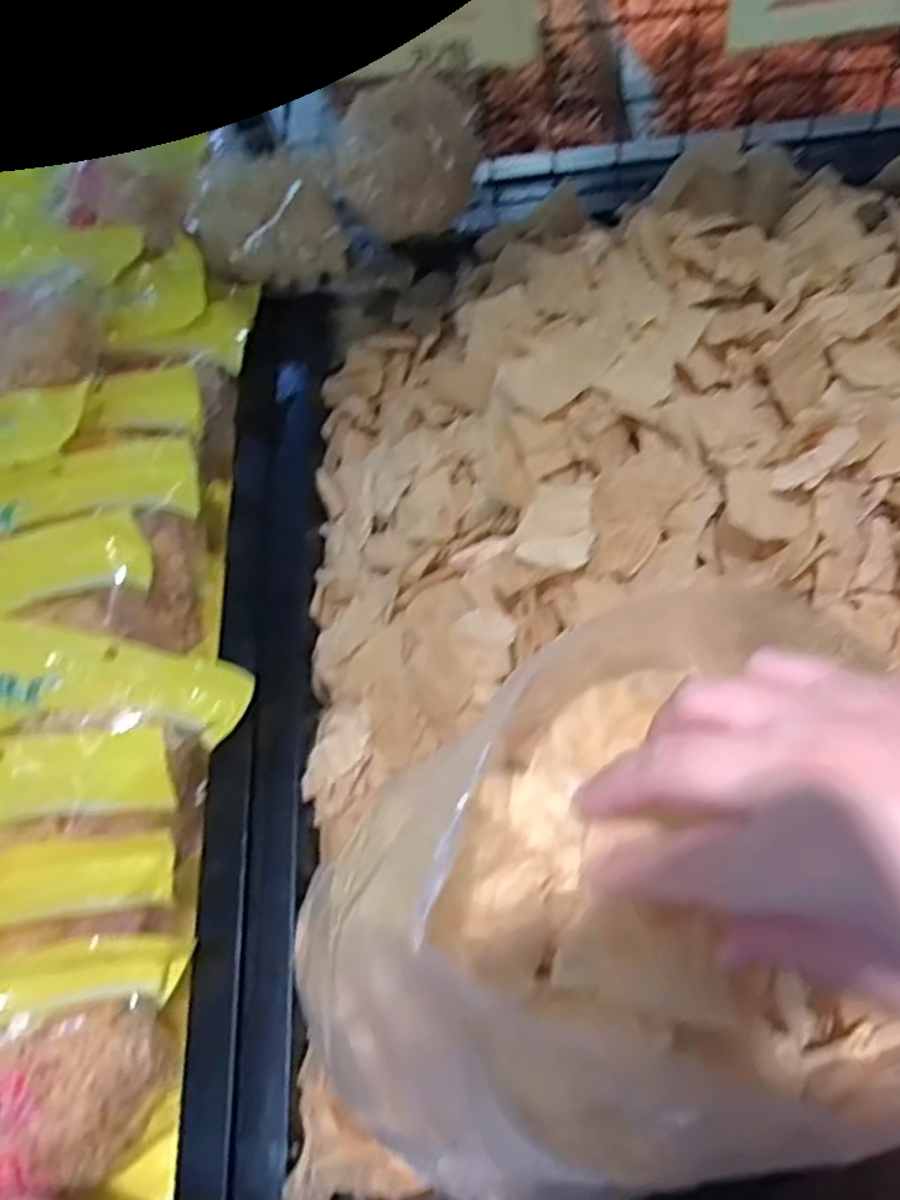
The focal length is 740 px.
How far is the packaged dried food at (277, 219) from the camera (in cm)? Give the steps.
Opposite edges: (188, 221), (342, 221)
Real size ≈ 13.5 cm
Apparent size = 342 − 188 = 154 px
Depth = focal length × real size / apparent size = 740 × 13.5 / 154 = 64.9 cm
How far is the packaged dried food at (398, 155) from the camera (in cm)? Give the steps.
Opposite edges: (407, 72), (407, 240)
Real size ≈ 15.0 cm
Apparent size = 240 − 72 = 168 px
Depth = focal length × real size / apparent size = 740 × 15.0 / 168 = 66.1 cm
